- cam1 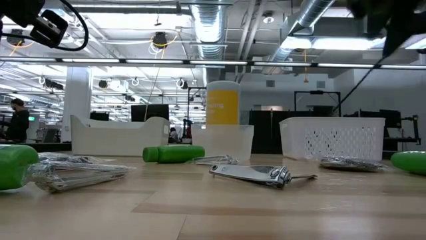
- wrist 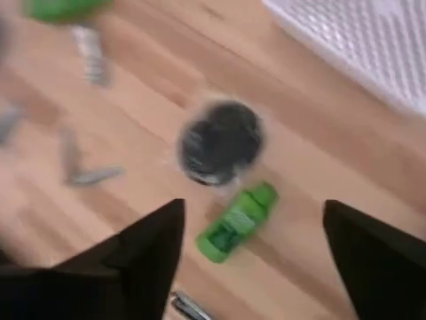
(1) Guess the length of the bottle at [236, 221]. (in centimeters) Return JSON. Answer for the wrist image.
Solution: {"answer_cm": 10.1}
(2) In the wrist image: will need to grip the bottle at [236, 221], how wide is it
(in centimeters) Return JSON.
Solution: {"answer_cm": 3.6}
